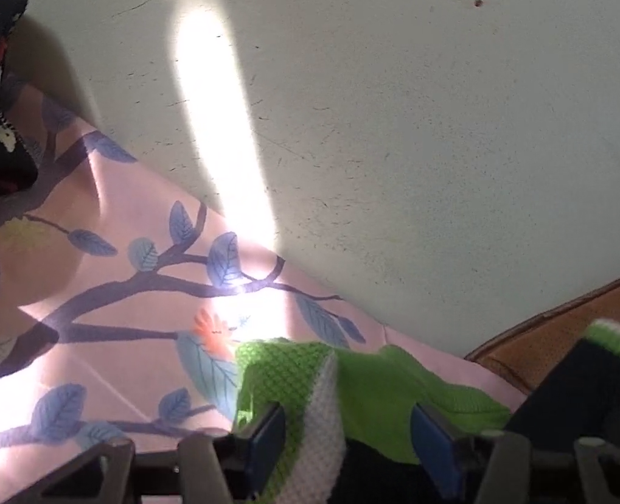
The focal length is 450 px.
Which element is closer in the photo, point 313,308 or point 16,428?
point 16,428

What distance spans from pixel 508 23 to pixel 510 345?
29.2 cm

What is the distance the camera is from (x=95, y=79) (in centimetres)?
23.7

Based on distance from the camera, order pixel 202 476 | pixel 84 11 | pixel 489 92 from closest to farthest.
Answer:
pixel 202 476 < pixel 84 11 < pixel 489 92

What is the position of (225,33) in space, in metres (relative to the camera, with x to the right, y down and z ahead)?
(-0.049, -0.123, 0.231)

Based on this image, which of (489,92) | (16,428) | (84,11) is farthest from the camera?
(489,92)

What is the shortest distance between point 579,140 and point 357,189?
167 mm

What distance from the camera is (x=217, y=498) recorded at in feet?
0.233

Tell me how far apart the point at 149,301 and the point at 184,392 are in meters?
0.050

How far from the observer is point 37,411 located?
13.2cm

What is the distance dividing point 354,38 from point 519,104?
11.6cm

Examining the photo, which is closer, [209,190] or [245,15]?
[245,15]

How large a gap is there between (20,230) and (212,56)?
138mm

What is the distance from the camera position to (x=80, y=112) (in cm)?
24.7

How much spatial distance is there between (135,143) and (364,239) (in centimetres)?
17.0

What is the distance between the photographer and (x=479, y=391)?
35.9 cm

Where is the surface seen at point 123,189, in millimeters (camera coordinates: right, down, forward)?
(-107, -38, 245)

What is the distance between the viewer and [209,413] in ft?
0.610

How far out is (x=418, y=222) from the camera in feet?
1.042

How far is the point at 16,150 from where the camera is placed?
19.1cm

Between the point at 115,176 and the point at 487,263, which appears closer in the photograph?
the point at 115,176

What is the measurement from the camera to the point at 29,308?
0.160m

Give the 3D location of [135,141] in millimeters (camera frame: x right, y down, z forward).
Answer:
(-109, -70, 264)
